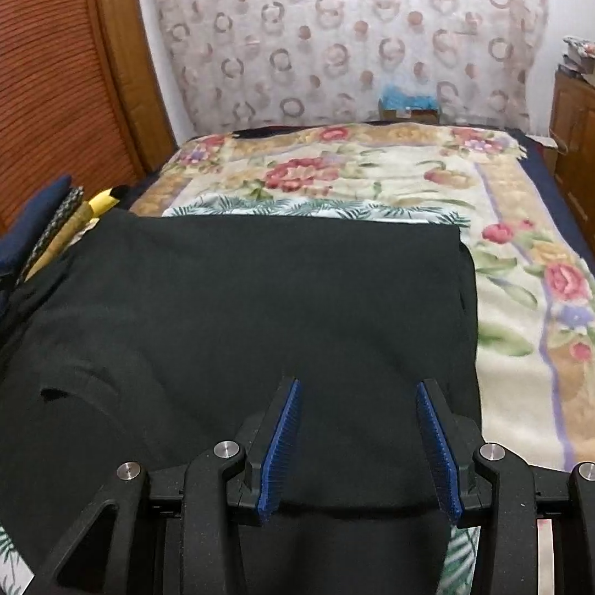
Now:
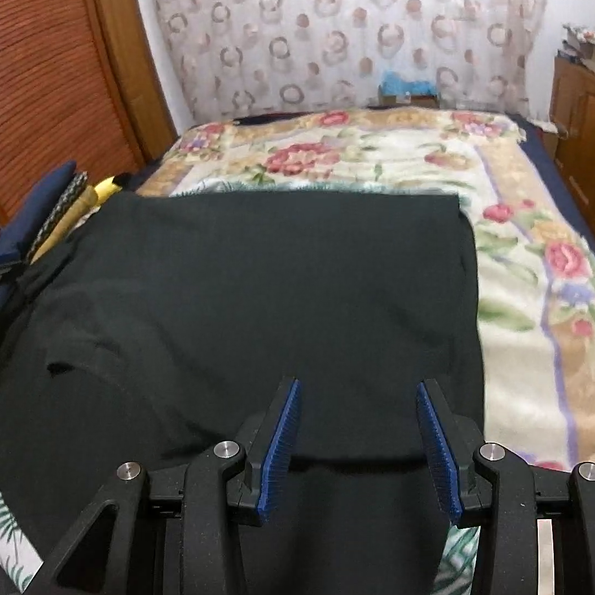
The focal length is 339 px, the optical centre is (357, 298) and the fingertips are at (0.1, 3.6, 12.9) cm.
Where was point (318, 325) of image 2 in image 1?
[313, 361]
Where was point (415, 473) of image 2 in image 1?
[410, 519]
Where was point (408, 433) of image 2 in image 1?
[405, 481]
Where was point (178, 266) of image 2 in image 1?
[172, 294]
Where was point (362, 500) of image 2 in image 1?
[357, 545]
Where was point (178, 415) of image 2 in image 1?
[170, 454]
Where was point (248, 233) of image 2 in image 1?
[243, 261]
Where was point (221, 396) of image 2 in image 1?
[214, 437]
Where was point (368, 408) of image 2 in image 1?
[364, 453]
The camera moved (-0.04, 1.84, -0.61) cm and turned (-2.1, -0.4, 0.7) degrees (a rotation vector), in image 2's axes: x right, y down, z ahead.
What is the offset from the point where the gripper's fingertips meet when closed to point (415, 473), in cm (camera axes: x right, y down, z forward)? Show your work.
Same point in image 1: (410, 519)
Lens distortion: too large to triangulate
Estimated depth ≈ 14.7 cm
Right of the camera ≈ 2.8 cm
Down from the camera ≈ 8.5 cm
From the fingertips = (right, down, depth) - fingertips = (2.8, 8.5, 14.7) - (0.1, 3.6, 12.9) = (2.7, 4.9, 1.8) cm
Between the fingers? no
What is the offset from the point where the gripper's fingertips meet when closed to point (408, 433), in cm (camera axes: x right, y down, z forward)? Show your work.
Same point in image 1: (405, 481)
Lens distortion: too large to triangulate
Estimated depth ≈ 16.0 cm
Right of the camera ≈ 2.6 cm
Down from the camera ≈ 6.8 cm
From the fingertips = (right, down, depth) - fingertips = (2.6, 6.8, 16.0) - (0.1, 3.6, 12.9) = (2.5, 3.2, 3.1) cm
Between the fingers? no
